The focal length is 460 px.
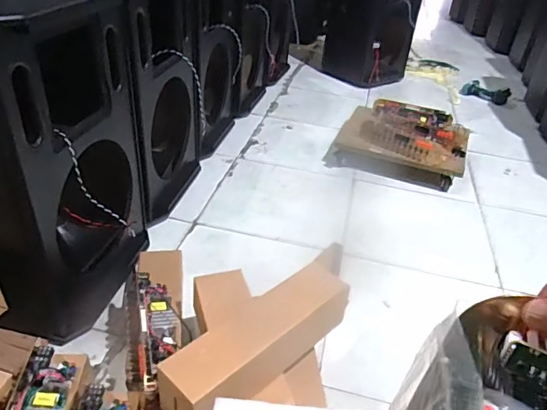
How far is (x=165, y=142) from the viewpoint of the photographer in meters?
1.285

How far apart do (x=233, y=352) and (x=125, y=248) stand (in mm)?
519

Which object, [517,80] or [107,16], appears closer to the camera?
[107,16]

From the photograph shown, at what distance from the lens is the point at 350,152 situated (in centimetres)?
151.8

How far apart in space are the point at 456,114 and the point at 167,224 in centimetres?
136.5

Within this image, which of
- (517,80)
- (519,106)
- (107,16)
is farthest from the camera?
(517,80)

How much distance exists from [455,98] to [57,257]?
1.883 meters

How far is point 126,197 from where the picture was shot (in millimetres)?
1007

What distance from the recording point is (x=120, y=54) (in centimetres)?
87.0

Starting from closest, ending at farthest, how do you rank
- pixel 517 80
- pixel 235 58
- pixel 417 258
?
pixel 417 258 → pixel 235 58 → pixel 517 80

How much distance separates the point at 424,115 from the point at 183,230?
0.956m

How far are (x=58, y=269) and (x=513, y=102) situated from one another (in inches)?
80.56

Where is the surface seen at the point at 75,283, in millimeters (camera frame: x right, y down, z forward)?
(-378, 151, 877)

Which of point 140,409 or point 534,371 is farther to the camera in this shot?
point 140,409

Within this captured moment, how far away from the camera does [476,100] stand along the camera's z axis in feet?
6.891

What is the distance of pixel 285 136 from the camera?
168.7 cm

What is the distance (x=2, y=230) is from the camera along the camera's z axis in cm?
74.0

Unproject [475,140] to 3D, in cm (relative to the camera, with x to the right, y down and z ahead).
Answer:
(76.5, -24.5, 174.3)

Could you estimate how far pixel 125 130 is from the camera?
952 mm

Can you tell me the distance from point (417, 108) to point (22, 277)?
138.1 cm

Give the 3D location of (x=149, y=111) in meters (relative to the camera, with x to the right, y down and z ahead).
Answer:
(-0.281, -0.213, 1.044)

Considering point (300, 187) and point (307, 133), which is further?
point (307, 133)

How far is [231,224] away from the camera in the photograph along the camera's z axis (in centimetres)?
122.0
